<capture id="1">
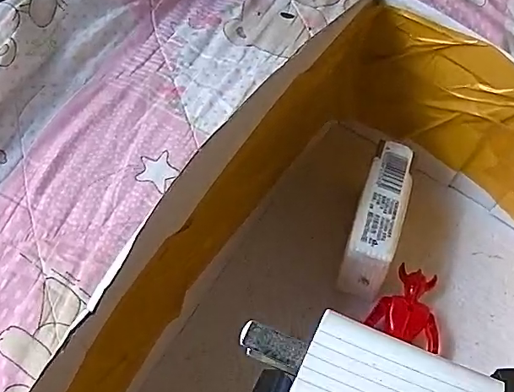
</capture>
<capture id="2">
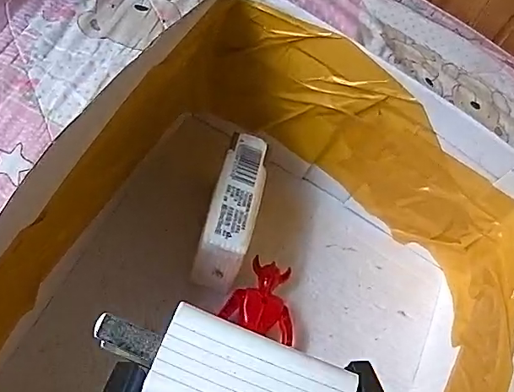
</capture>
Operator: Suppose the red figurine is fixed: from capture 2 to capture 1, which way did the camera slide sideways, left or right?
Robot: left
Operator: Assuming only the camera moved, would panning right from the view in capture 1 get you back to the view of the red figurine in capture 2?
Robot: yes
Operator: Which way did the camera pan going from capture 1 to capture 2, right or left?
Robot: right
